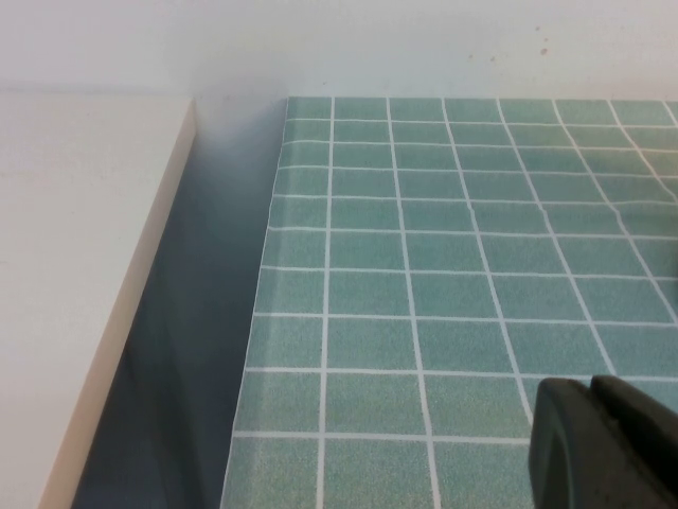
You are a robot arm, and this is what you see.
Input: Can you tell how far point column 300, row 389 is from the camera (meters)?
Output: Point column 300, row 389 sits about 0.310 meters away.
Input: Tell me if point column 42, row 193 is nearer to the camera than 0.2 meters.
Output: nope
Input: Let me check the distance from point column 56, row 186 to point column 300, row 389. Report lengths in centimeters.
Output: Best guess: 25.7 centimeters.
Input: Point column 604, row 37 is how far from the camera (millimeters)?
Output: It's roughly 535 millimeters from the lens.
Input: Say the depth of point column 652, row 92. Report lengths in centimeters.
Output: That's 56.5 centimeters.
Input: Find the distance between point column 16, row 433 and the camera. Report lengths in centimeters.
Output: 29.4 centimeters or so.
